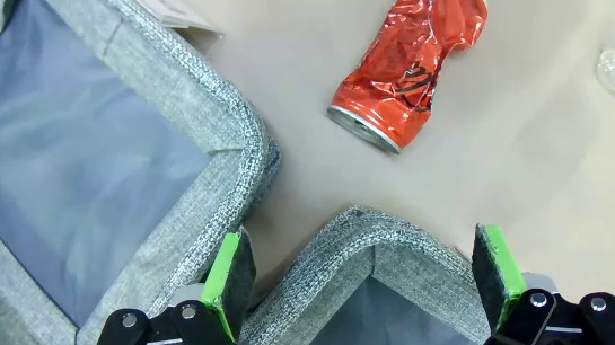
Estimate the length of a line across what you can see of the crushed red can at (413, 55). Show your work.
Physical size ≈ 4.5 cm
Opposite edges: (378, 32), (439, 72)
Apparent size = √((439 − 378)² + (72 − 32)²) = 73 px
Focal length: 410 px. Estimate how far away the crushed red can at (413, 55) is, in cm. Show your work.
Depth = focal length × physical size / apparent size = 410 × 4.5 / 73 = 25.3 cm
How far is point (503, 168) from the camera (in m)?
0.28
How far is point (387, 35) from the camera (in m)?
0.24
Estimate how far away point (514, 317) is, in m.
0.09
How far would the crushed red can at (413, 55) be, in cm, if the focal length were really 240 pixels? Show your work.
Depth = focal length × physical size / apparent size = 240 × 4.5 / 73 = 14.8 cm
